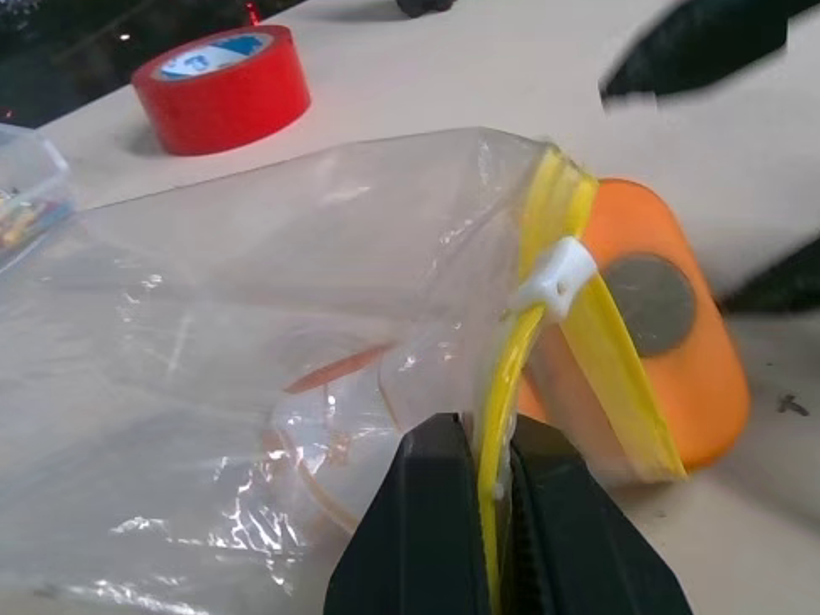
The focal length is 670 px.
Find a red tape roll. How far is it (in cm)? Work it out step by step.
Location: (223, 86)
Edges: (147, 115), (301, 68)
Size in the image = sqrt((301 - 147)^2 + (115 - 68)^2) = 161 px
Physical size ≈ 10.3 cm
Depth = focal length * physical size / size in the image = 670 * 10.3 / 161 = 42.9 cm
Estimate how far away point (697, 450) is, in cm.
14.8
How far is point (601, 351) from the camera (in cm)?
13.2
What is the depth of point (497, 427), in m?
0.077
